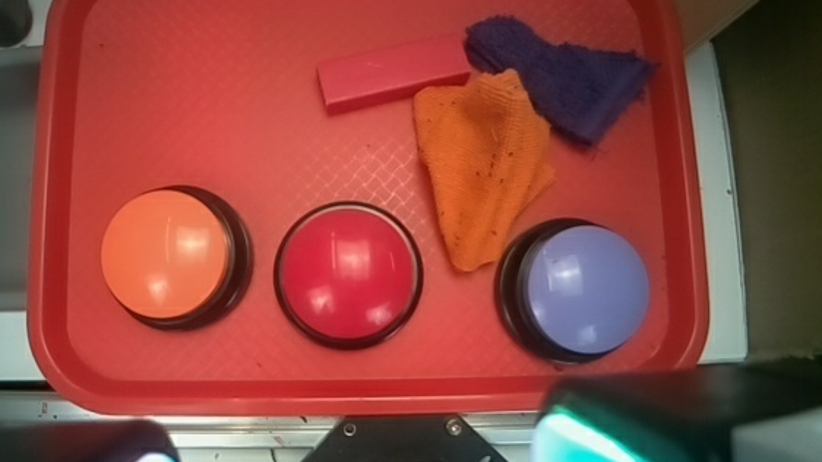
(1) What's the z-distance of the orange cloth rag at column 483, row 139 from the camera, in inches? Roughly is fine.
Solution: Approx. 10 in.
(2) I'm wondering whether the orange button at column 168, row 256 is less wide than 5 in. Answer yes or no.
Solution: Yes.
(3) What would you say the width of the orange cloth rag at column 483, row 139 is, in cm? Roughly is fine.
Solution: Approx. 7 cm.
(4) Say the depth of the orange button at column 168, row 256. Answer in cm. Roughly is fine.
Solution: Approx. 26 cm.
